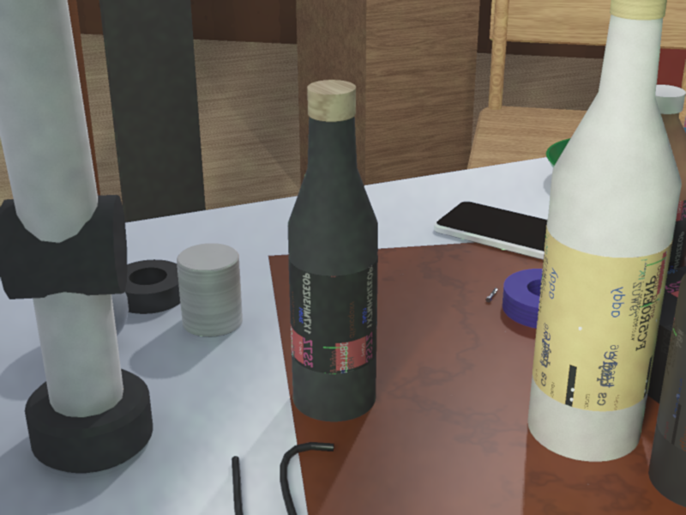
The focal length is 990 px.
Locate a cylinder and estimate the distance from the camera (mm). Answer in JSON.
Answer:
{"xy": [210, 289], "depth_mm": 773}

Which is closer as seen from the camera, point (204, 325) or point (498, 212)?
point (204, 325)

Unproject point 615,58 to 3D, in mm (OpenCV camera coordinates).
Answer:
(153, -112, 559)

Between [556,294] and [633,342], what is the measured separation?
0.055 metres

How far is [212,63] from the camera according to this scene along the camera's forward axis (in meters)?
4.022

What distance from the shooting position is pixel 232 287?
78.3 cm

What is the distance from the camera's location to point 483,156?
183.0 cm

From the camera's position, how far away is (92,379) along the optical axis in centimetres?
63.0

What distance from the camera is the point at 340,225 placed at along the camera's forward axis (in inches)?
24.74

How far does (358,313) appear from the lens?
0.658m

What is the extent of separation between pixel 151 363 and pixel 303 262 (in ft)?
0.609

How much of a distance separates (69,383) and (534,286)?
0.399m

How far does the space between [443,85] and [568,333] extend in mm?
1765

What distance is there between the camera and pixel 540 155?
183.2cm

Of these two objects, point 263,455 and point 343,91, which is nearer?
point 343,91

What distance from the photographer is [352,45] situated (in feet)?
7.494

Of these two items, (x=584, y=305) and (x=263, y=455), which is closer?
(x=584, y=305)

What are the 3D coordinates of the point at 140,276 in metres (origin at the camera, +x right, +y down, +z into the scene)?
(-0.176, 0.017, 0.860)
